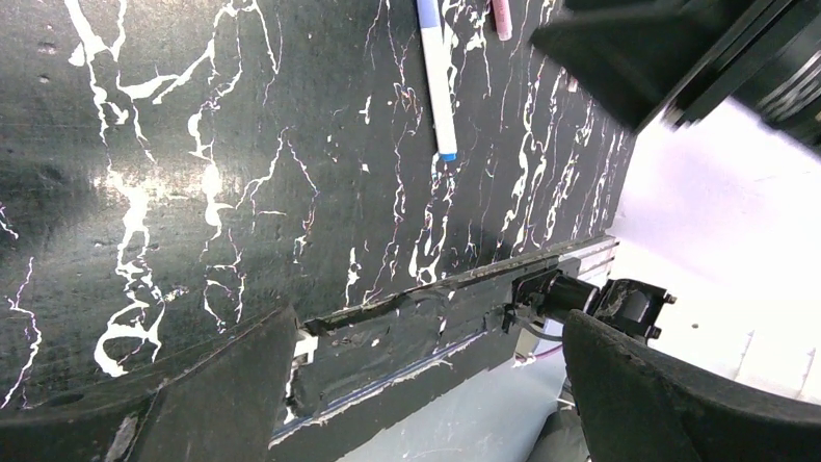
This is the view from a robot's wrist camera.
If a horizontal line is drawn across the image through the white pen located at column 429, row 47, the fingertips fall below it.
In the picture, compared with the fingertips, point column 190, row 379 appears lower.
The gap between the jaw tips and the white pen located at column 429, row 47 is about 20.4 centimetres.
